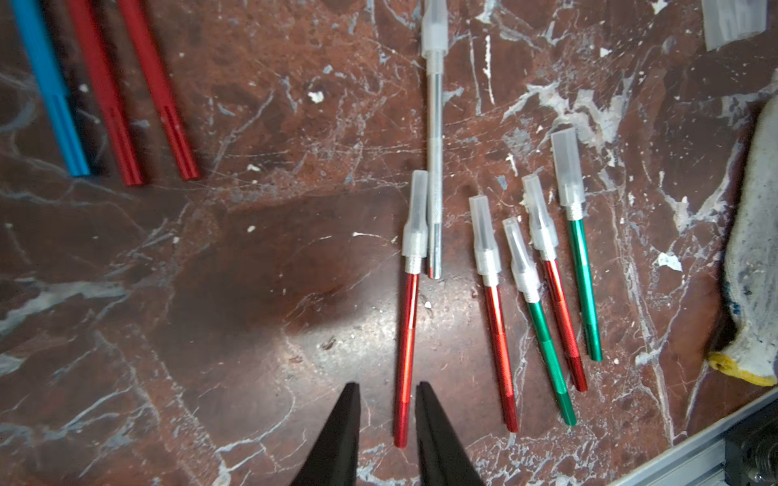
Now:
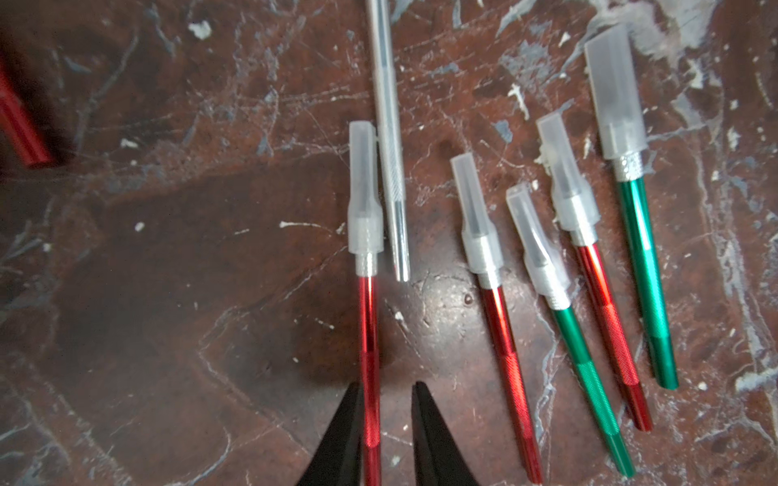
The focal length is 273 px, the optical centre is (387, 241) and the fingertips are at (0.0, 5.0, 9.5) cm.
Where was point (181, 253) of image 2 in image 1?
[279, 250]
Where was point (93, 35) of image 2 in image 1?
[241, 91]
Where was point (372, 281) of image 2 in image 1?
[416, 277]
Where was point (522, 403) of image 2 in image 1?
[506, 371]
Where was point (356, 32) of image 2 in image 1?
[417, 110]
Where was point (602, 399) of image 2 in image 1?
[557, 368]
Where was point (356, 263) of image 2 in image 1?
[406, 264]
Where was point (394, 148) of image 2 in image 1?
[438, 189]
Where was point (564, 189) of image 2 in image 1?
[537, 223]
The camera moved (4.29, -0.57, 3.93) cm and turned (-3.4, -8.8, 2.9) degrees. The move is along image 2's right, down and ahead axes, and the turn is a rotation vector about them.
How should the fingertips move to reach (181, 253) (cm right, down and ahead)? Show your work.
Match in image 1: (279, 250)
Lens distortion: small
Without the rotation = (279, 250) rotated by (3.4, 8.8, -2.9) degrees = (325, 238)
Disparity in x = 325 - 181 = 144 px
Pixels from centre = 325 - 387 = -62 px
Depth = (focal length · move right - pixels from centre · move ahead) / disparity = (273 · 4.29 - (-62) · 3.93) / 144 = (1171.17 - (-243.66)) / 144 = 1414.83 / 144 = 9.8 cm
Right of the camera = (x - centre x) · depth / focal length = (181 - 387) · 9.8 / 273 = -7.4 cm
Down from the camera = (y - centre y) · depth / focal length = (253 - 241) · 9.8 / 273 = 0.4 cm
From the fingertips = (right, down, depth) - fingertips = (-7.4, 0.4, 9.8) - (0.0, 5.0, 9.5) = (-7.4, -4.6, 0.3) cm
Between the fingers? no
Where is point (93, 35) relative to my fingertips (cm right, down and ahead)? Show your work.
Match in image 1: (241, 91)
Lens distortion: small
Without the rotation = (241, 91) rotated by (3.4, 8.8, -2.9) degrees = (280, 87)
Disparity in x = 280 - 93 = 187 px
Pixels from centre = 280 - 387 = -107 px
Depth = (focal length · move right - pixels from centre · move ahead) / disparity = (273 · 4.29 - (-107) · 3.93) / 187 = (1171.17 - (-420.51)) / 187 = 1591.68 / 187 = 8.5 cm
Right of the camera ≈ -9.2 cm
Down from the camera ≈ -6.0 cm
From the fingertips = (right, down, depth) - fingertips = (-9.2, -6.0, 8.5) - (0.0, 5.0, 9.5) = (-9.2, -11.0, -1.0) cm
Between the fingers? no
